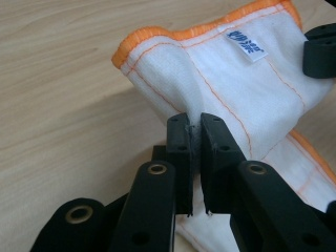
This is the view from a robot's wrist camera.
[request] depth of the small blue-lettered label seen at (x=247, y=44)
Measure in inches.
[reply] approx. 5.3 inches
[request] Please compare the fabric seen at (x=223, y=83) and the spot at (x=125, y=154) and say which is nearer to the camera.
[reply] the fabric seen at (x=223, y=83)
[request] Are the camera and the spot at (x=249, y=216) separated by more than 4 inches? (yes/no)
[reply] no
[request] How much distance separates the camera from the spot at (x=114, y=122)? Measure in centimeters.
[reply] approx. 19.0 centimeters
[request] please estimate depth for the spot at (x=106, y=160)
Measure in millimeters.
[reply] approx. 172 millimeters
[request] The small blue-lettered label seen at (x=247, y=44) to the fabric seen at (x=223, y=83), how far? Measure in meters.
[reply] approx. 0.037 meters
